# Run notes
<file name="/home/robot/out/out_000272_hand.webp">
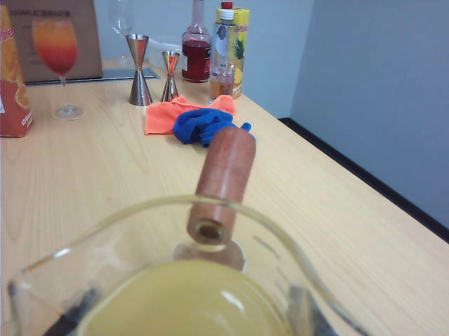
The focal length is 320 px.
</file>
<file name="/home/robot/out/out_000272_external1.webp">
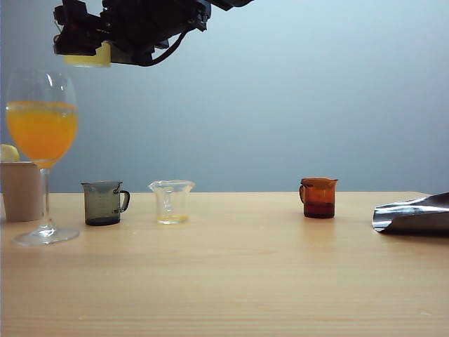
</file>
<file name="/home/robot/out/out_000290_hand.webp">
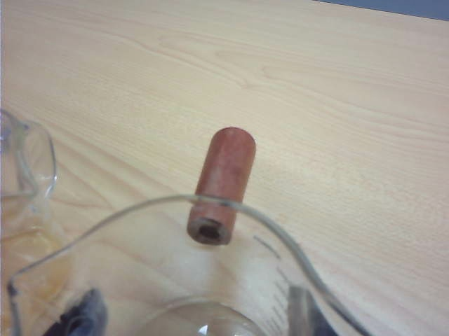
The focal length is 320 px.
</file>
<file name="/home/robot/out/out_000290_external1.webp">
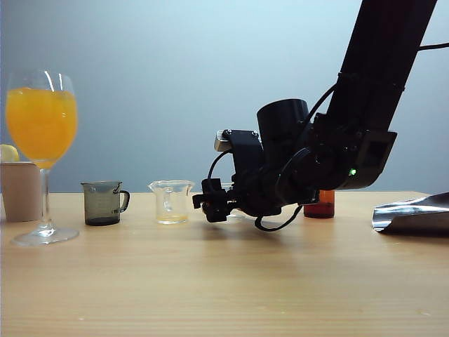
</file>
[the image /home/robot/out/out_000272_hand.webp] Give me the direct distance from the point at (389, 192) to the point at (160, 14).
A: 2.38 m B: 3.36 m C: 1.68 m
C

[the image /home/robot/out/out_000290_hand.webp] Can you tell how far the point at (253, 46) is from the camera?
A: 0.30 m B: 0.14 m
A

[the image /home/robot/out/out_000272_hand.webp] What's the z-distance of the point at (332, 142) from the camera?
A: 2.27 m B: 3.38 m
A

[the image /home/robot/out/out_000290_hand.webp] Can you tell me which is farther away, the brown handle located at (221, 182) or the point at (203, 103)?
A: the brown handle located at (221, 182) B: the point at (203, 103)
B

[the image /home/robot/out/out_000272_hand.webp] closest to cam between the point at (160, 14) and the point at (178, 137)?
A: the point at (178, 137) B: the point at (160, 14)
A

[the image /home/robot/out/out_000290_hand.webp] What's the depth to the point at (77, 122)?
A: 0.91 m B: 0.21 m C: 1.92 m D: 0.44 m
B

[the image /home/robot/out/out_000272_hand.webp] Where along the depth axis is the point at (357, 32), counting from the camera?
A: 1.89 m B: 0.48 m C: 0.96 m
A

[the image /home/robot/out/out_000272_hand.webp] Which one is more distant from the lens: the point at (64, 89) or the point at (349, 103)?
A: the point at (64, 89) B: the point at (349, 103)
B

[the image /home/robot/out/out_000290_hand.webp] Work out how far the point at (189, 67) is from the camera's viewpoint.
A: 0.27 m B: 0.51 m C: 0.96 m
A

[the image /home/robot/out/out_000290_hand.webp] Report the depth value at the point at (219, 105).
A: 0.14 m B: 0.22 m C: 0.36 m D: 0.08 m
B

